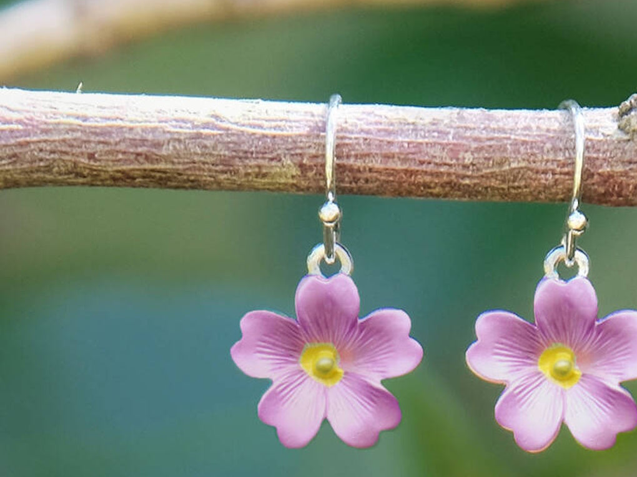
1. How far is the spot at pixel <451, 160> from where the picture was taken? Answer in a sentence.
The spot at pixel <451, 160> appears at a camera distance of 12.0 centimetres.
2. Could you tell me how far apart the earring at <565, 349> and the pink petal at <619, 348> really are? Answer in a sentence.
Measured point to point, the earring at <565, 349> and the pink petal at <619, 348> are 0.5 centimetres apart.
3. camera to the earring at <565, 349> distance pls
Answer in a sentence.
From where the picture was taken, the earring at <565, 349> is about 12.3 centimetres away.
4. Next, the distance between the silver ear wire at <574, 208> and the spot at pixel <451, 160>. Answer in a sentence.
A string stretched from the silver ear wire at <574, 208> to the spot at pixel <451, 160> would measure 1.0 centimetres.
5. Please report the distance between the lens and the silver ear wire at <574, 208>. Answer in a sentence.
Looking through the camera, the silver ear wire at <574, 208> is about 12.3 centimetres away.
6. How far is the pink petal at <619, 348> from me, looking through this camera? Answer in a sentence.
The pink petal at <619, 348> has a depth from the camera of 12.1 centimetres.
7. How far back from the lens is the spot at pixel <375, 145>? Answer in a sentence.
The spot at pixel <375, 145> is at a depth of 12.1 centimetres.
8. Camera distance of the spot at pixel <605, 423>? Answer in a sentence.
Seen from the camera, the spot at pixel <605, 423> lies at a depth of 12.2 centimetres.
